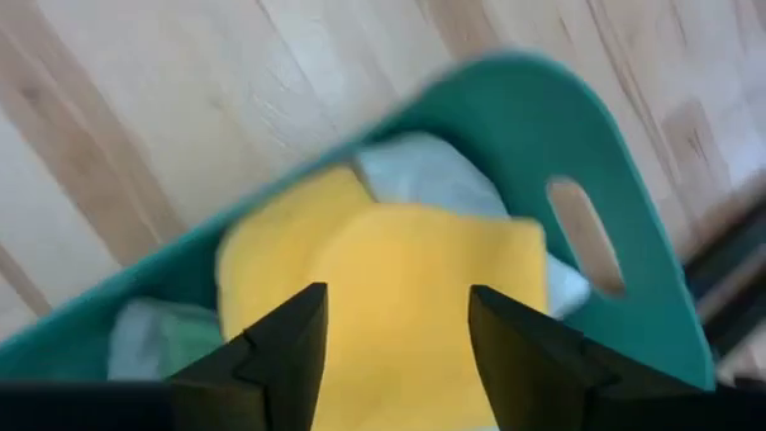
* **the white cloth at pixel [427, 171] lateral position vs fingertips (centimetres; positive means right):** 1.8
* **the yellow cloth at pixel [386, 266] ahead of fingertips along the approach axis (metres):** 0.050
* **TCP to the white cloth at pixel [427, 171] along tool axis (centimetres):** 7.9
